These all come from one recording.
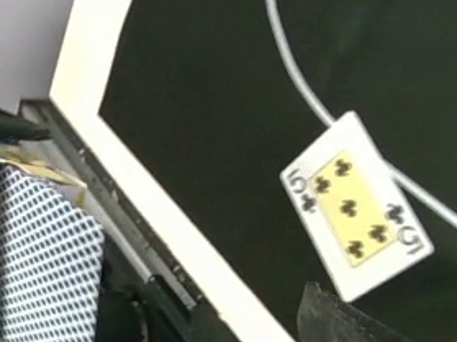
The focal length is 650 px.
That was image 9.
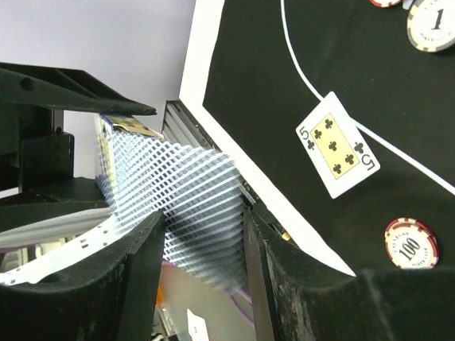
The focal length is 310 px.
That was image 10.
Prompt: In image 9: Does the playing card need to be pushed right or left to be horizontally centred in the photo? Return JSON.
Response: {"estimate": "left"}

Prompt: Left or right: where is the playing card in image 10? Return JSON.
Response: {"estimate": "right"}

